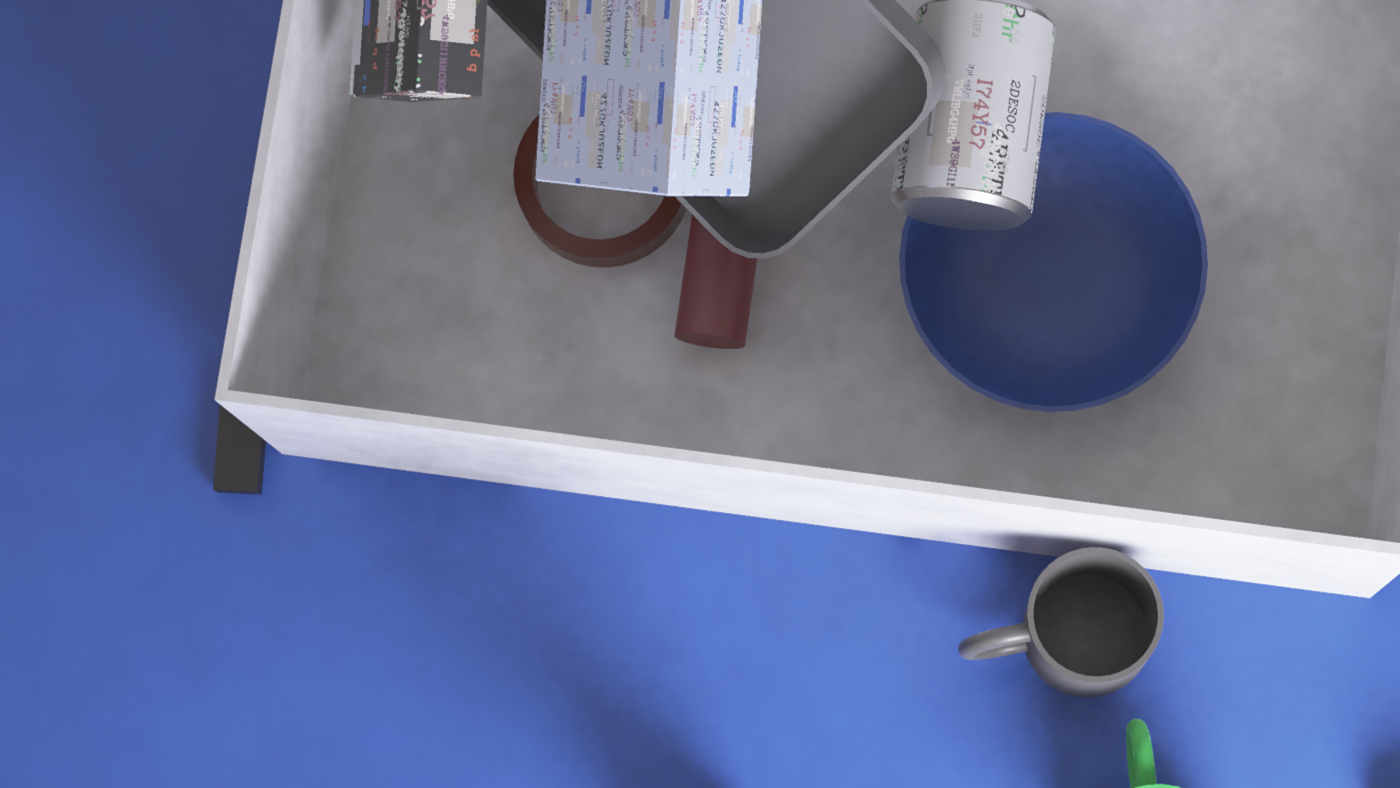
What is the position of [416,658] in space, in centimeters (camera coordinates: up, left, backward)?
(-14.5, 15.5, -172.4)

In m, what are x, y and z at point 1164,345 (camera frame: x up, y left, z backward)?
(0.026, -0.249, -1.684)

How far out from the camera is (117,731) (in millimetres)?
1728

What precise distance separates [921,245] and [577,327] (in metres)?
0.197

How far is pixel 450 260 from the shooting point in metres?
1.759

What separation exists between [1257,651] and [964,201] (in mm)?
297

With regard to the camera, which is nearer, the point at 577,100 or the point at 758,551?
the point at 577,100

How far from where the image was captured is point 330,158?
1748 millimetres

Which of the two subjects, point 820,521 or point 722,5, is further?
point 820,521

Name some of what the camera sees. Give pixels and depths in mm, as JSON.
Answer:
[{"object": "block", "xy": [238, 457], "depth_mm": 1738}, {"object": "mug", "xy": [1082, 624], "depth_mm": 1697}]

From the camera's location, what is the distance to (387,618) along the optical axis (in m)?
1.729

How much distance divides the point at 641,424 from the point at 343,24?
0.275 m

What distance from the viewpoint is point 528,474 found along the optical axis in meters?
1.689

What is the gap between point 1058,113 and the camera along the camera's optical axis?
5.553 feet

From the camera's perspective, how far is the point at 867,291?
1.740 metres

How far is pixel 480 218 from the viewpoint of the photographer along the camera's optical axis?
5.782ft

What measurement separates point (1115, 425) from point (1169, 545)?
12.5 centimetres
